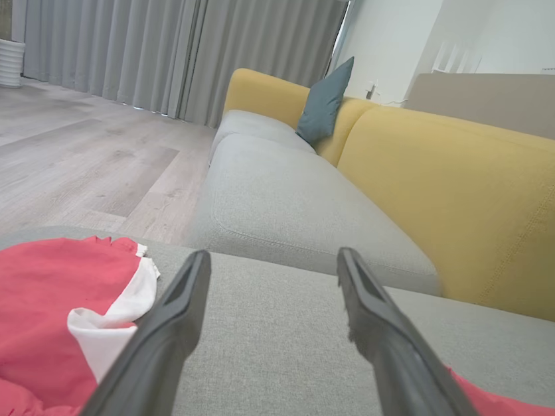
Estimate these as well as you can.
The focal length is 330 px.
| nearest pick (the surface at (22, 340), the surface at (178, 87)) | surface at (22, 340) |
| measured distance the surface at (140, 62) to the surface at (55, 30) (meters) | 0.83 |
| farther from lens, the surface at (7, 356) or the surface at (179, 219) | surface at (179, 219) |
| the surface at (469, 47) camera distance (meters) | 1.77 |
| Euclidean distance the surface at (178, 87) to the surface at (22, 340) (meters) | 3.61 |
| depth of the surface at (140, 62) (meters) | 3.31 |
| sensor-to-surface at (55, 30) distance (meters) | 3.14 |
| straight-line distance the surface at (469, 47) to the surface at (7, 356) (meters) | 2.19 |
